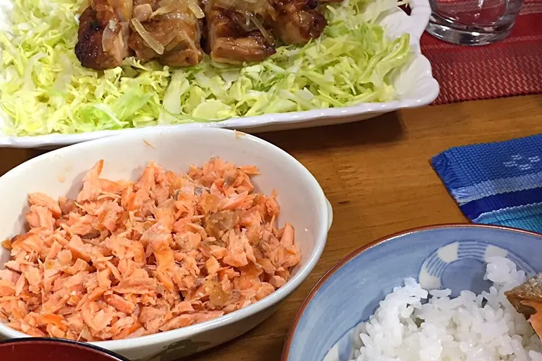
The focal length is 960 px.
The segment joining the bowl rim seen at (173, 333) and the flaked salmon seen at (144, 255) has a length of 5.6 cm.
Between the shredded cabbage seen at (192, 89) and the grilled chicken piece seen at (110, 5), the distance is 6.9 cm.
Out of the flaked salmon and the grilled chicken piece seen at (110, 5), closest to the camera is the flaked salmon.
